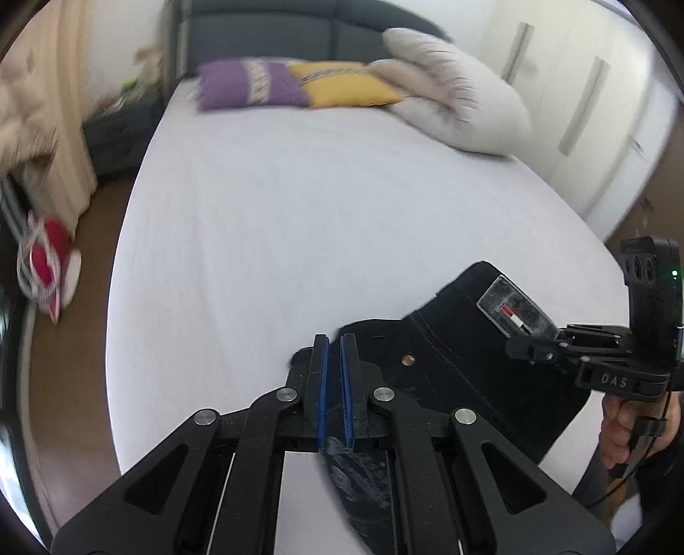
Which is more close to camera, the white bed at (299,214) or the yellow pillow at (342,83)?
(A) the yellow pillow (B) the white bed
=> B
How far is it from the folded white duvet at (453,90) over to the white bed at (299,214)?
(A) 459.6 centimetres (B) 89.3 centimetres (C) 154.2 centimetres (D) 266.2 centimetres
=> B
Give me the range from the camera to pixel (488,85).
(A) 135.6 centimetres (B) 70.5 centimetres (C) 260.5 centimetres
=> B
